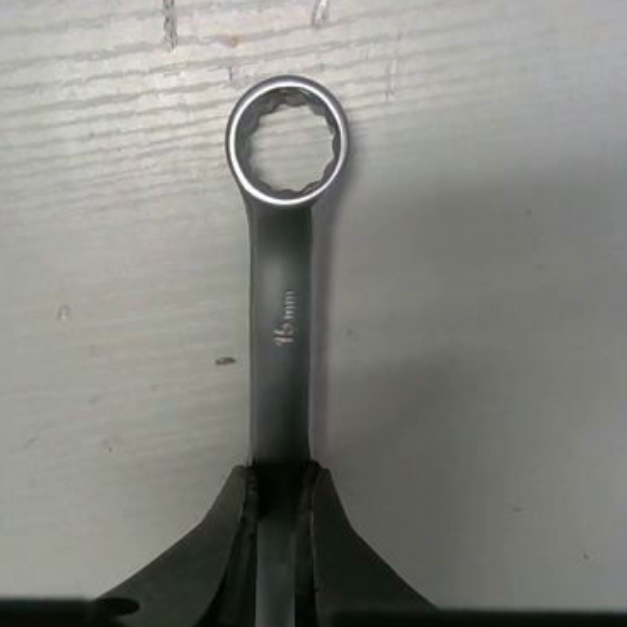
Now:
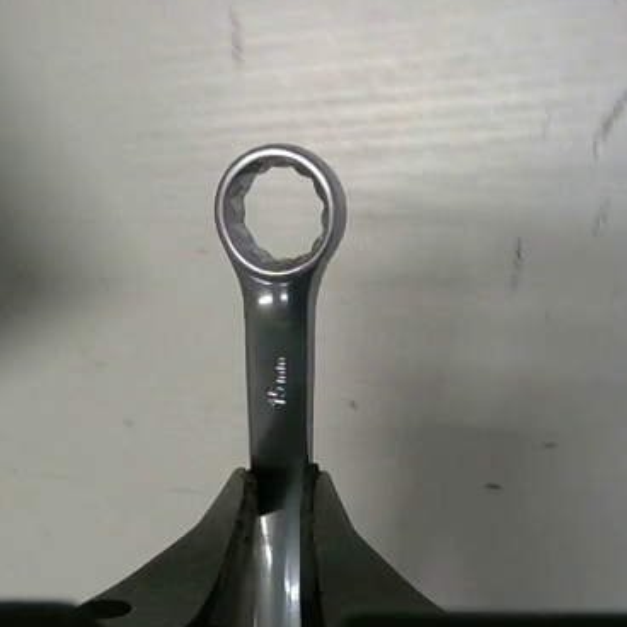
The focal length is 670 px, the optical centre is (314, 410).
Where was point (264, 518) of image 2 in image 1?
moved
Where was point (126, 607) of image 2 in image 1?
on the gripper
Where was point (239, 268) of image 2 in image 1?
moved
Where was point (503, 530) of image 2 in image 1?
[256, 423]
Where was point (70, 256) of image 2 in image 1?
out of view
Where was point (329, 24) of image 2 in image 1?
out of view
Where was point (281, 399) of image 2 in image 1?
moved
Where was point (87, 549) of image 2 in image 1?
out of view
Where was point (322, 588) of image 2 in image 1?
on the gripper
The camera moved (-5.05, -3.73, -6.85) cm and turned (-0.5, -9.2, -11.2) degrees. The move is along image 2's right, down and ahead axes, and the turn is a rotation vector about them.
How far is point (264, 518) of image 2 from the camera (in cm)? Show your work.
Same point in image 1: it moved, so can't triangulate
Depth ≈ 14.6 cm
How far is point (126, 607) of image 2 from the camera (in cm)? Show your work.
Same point in image 1: it moves with the camera, so can't triangulate
Depth ≈ 7.4 cm
